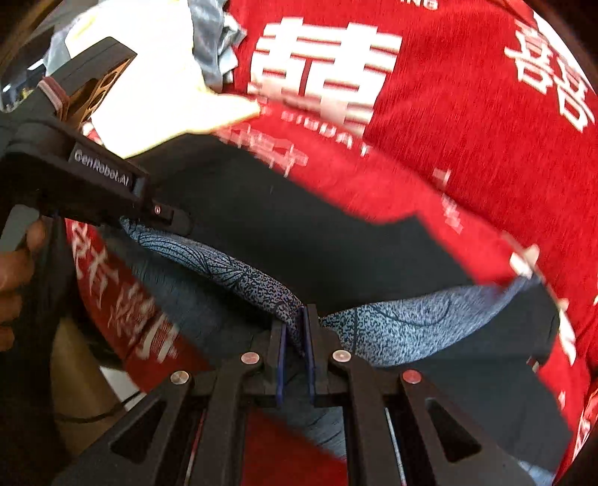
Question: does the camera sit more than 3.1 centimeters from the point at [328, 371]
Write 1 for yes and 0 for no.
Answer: 1

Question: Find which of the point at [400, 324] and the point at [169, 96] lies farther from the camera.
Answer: point at [169, 96]

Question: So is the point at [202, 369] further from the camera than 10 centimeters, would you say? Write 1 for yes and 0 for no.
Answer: 1

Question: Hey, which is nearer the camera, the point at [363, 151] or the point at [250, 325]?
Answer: point at [250, 325]

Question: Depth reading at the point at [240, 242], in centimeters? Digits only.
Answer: 16.4

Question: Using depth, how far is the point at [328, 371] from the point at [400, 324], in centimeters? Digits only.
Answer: 7.6

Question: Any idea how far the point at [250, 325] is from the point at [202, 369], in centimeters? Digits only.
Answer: 7.0

